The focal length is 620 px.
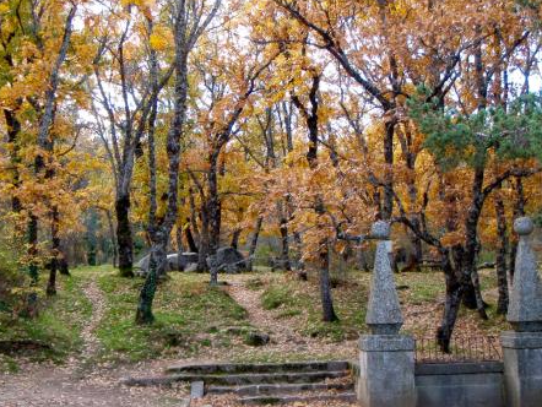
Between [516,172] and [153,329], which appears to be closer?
[516,172]

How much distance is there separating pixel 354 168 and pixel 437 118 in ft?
12.3

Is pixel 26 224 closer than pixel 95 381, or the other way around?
pixel 95 381

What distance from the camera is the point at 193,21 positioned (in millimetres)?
17825

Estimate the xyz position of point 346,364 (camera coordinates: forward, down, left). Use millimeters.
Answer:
(12663, 3320, -1557)

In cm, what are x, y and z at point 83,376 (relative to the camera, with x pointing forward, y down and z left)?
(1269, 350, 376)

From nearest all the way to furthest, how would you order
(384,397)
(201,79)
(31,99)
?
1. (384,397)
2. (31,99)
3. (201,79)

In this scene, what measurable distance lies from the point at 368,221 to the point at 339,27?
4.45 meters

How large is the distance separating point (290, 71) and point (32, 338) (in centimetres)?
957

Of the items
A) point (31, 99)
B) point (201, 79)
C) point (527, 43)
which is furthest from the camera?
point (201, 79)

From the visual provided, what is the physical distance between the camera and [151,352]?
1423cm

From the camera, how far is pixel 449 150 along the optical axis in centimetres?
910

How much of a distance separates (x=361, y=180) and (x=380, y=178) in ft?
1.77

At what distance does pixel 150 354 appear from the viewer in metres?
14.1

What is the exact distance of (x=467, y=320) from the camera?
56.2ft

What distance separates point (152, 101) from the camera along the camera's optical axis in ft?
63.0

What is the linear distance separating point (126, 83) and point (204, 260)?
917 centimetres

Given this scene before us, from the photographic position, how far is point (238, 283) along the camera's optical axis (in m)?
23.8

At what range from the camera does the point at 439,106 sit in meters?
12.7

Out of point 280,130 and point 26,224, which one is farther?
point 280,130

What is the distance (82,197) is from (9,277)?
3895 mm

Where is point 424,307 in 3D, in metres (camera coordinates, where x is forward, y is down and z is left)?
(18.71, 3.18, -4.72)

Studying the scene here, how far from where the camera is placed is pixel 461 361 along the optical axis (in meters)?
10.4
